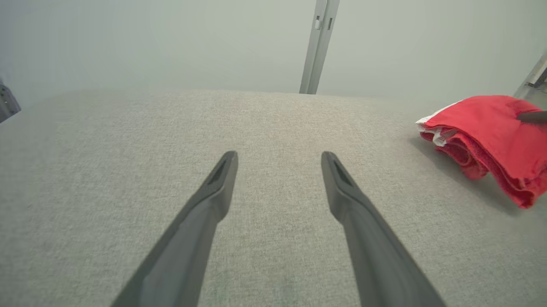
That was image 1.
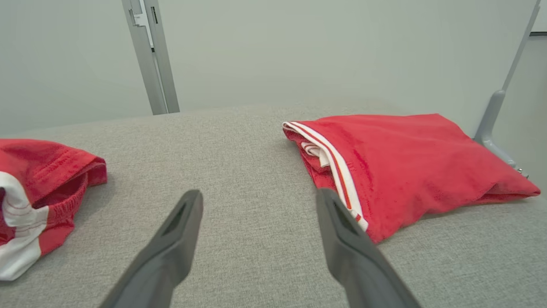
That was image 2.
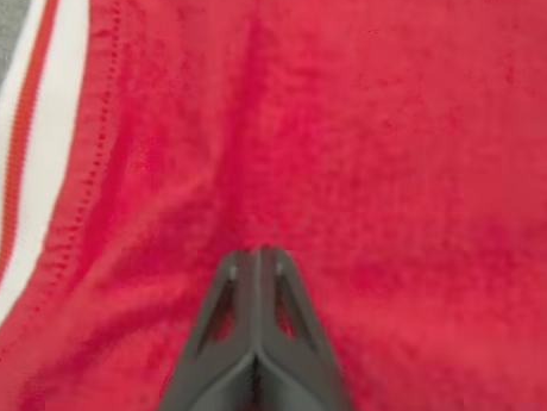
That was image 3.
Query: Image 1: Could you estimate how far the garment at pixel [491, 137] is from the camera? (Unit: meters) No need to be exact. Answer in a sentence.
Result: Measured from the camera, the garment at pixel [491, 137] is 0.25 metres away.
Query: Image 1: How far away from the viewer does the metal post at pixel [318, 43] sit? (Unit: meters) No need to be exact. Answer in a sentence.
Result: The metal post at pixel [318, 43] appears at a camera distance of 0.68 metres.
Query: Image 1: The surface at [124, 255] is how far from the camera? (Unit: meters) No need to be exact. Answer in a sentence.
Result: The surface at [124, 255] appears at a camera distance of 0.15 metres.
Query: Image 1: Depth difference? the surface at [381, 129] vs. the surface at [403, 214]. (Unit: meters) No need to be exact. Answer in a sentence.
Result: The surface at [381, 129] is farther from the camera than the surface at [403, 214] by 0.13 metres.
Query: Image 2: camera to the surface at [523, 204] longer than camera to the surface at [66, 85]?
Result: No.
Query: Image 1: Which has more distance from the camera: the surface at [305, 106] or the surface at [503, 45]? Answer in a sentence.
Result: Comparing the surface at [503, 45] with the surface at [305, 106], the object at greater depth is the surface at [503, 45].
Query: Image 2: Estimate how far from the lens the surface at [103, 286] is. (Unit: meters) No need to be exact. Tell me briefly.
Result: The surface at [103, 286] sits 0.19 metres from the camera.
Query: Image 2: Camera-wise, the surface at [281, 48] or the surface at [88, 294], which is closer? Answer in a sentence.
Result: Between the surface at [281, 48] and the surface at [88, 294], the lens is nearest to the surface at [88, 294].
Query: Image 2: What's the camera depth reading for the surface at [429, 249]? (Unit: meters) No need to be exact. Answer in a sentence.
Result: The camera sees the surface at [429, 249] at a depth of 0.23 metres.
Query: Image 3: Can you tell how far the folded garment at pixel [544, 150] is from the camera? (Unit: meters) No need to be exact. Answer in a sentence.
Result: The folded garment at pixel [544, 150] is at a depth of 0.12 metres.
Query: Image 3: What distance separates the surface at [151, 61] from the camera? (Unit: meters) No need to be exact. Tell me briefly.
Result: The surface at [151, 61] is at a depth of 0.13 metres.
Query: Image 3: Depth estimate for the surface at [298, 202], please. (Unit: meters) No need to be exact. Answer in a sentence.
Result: As far as I can tell, the surface at [298, 202] is 0.12 metres from the camera.
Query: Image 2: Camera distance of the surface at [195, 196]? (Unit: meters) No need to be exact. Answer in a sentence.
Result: Measured from the camera, the surface at [195, 196] is 0.10 metres away.
